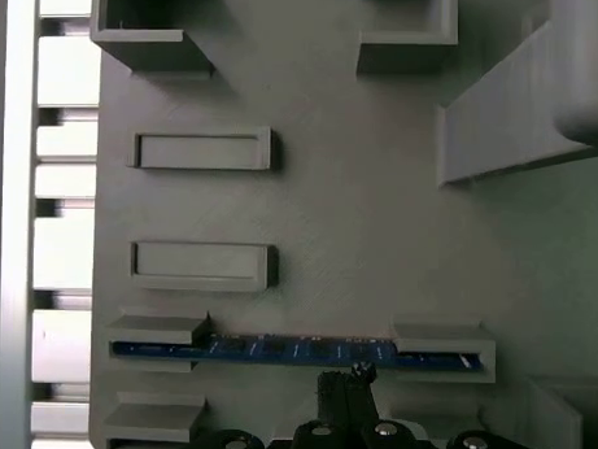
how long is the grey fixture block @ (193, 147)
Give it in mm. No need to be exact.
=> 55
What distance separates the grey fixture block @ (193, 147) from the camera? Give it in mm. No need to be exact.
=> 203
Planning a pinch grasp on the grey fixture block @ (193, 147): how wide is it? Give it in mm. No need to be exact.
=> 16
